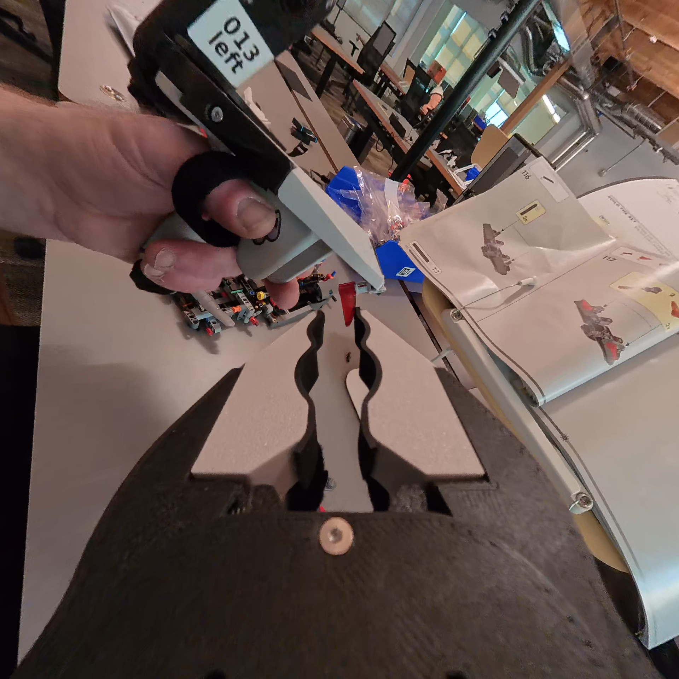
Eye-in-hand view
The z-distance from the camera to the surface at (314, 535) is 0.050 m.
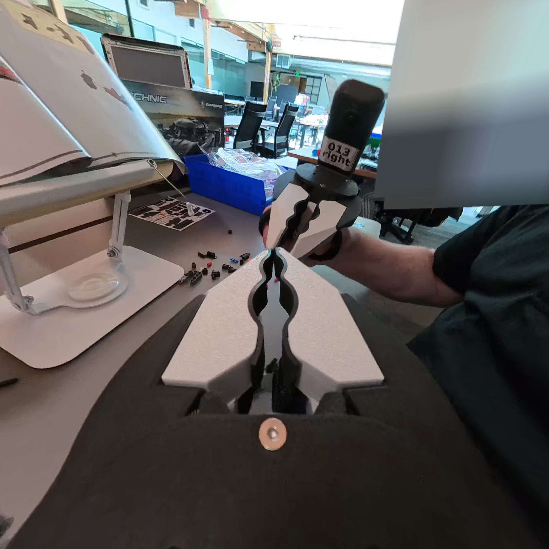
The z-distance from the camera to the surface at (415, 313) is 1.576 m.
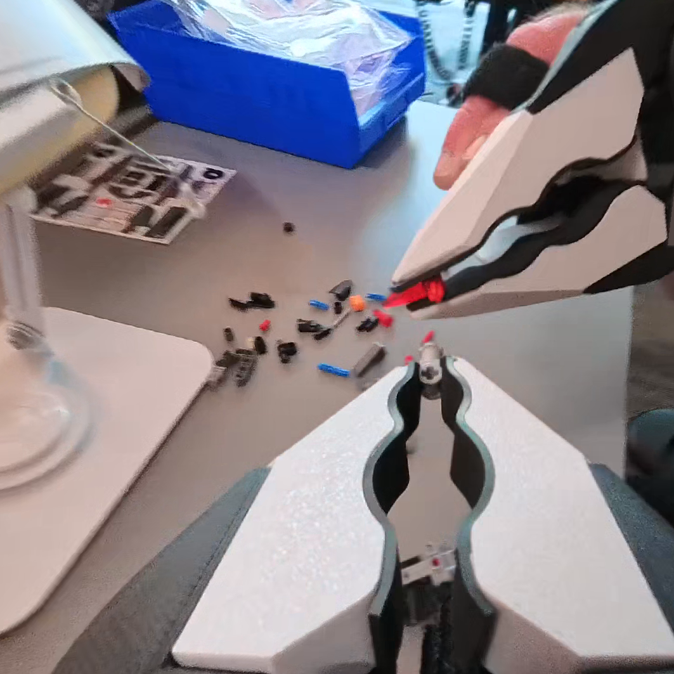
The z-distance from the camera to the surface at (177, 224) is 0.550 m.
